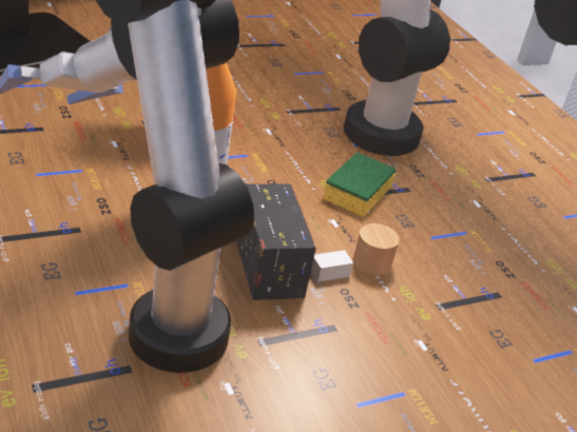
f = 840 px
Of the two, the monitor at column 7, row 15 and the box at column 276, row 244, the one nearest the camera is the box.
Looking through the camera, the cylinder at column 376, row 249 is about one hundred five centimetres away.
The vector from point column 82, row 41 to point column 384, row 190 has a length of sixty centimetres.
The distance of the box at column 276, row 244 from the cylinder at column 376, row 249 is about fifteen centimetres.
The camera is separated from the block at column 331, row 266 by one hundred four centimetres.
